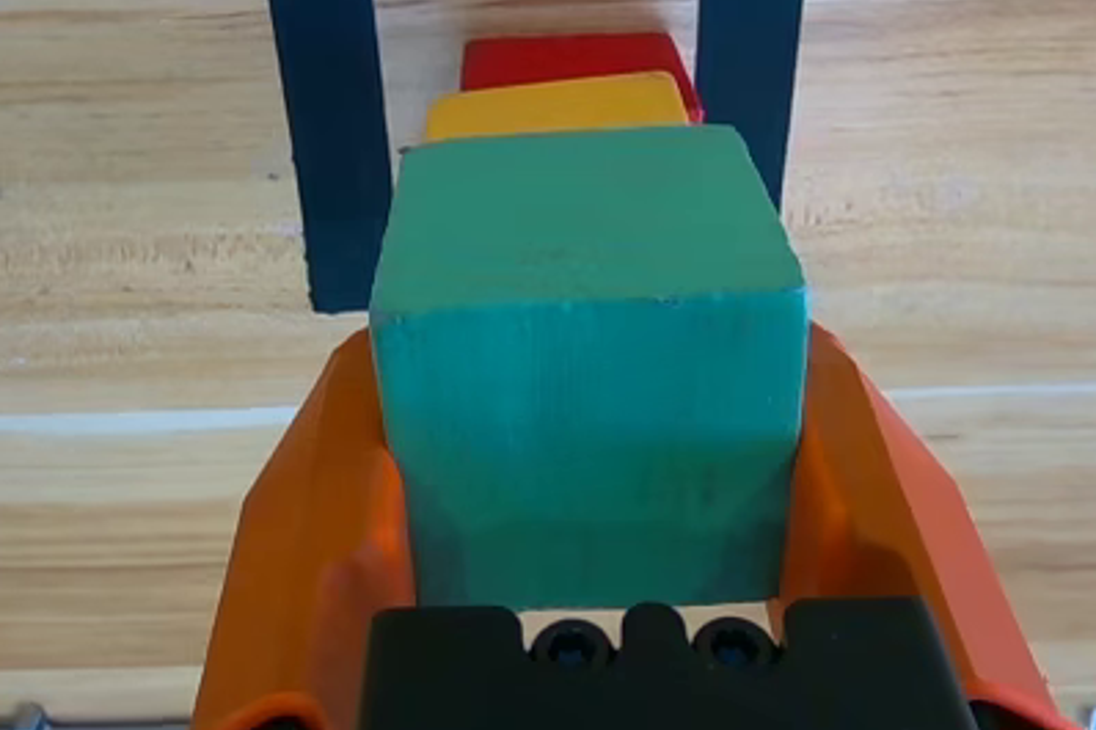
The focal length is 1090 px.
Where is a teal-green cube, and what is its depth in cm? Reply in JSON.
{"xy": [590, 307], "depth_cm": 10.4}
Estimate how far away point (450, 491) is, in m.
0.115
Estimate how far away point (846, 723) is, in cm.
7.1
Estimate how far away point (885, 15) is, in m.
0.207
